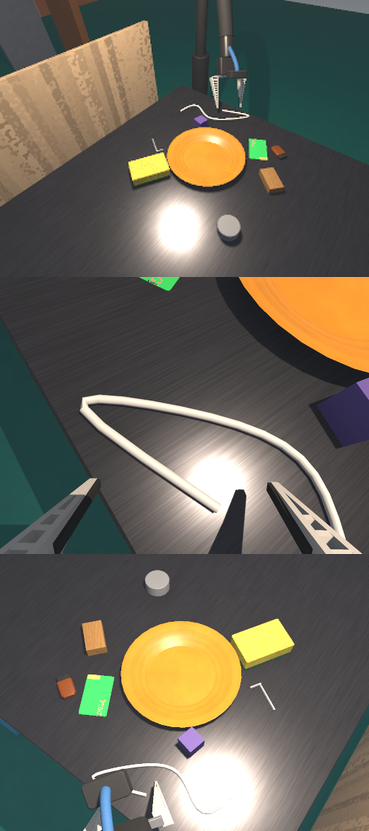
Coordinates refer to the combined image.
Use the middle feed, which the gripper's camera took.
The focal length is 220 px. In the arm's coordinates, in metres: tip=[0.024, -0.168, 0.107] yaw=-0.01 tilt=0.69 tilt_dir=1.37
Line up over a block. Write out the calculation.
Block: pixel (349, 413)
Spot straight below the gripper: (180, 486)
Offset right in the image: about 0.108 m
Offset up in the image: about 0.047 m
Image right, in the arm's axes = (cos(yaw), sin(yaw)) = (cos(-0.01), sin(-0.01)) = (1.000, -0.010)
Image up, in the arm's axes = (-sin(yaw), cos(yaw)) = (0.010, 1.000)
Move = offset right * image right + offset up * image up = 0.108 * (1.000, -0.010) + 0.047 * (0.010, 1.000) = (0.108, 0.046) m
Goal = tip + move = (0.024, -0.168) + (0.108, 0.046) = (0.132, -0.122) m
Distance to move = sqrt(0.108^2 + 0.046^2) = 0.117 m
Already lined up (within 0.02 m)? 0.117 >= 0.02, so no
